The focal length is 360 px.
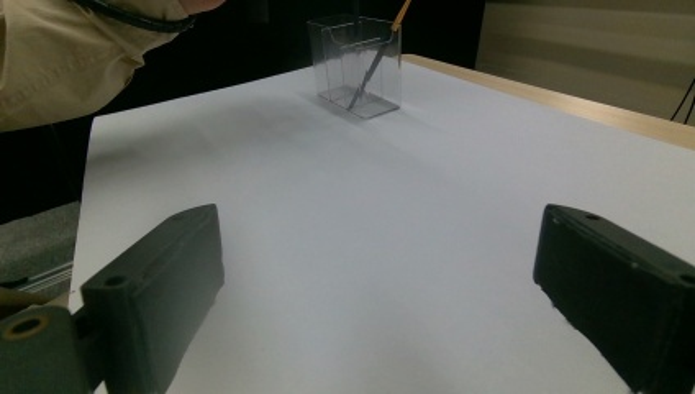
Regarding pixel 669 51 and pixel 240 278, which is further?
pixel 669 51

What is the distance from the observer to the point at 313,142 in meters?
0.400

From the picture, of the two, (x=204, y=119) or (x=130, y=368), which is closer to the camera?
(x=130, y=368)

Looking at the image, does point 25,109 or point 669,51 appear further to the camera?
point 669,51

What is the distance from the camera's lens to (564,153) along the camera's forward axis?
33.1cm

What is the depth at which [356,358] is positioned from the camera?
187 mm

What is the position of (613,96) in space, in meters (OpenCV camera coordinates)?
(0.921, -0.350, 1.213)

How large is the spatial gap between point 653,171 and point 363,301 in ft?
0.892

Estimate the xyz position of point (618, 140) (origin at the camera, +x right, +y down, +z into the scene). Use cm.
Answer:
(26.3, -5.5, 34.0)

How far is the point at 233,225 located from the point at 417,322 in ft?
0.544

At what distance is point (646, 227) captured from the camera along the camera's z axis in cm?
24.4

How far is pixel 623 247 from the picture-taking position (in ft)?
0.220

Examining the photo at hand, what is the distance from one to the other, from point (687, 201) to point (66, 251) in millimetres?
1653

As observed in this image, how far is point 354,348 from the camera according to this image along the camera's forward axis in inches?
7.54

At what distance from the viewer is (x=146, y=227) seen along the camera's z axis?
0.979 ft

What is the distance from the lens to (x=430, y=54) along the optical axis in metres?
1.314

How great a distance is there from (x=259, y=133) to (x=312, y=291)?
26.1 centimetres

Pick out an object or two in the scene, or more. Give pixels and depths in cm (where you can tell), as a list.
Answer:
- clear plastic holder (356, 66)
- beige sleeve (74, 56): 35.1 cm
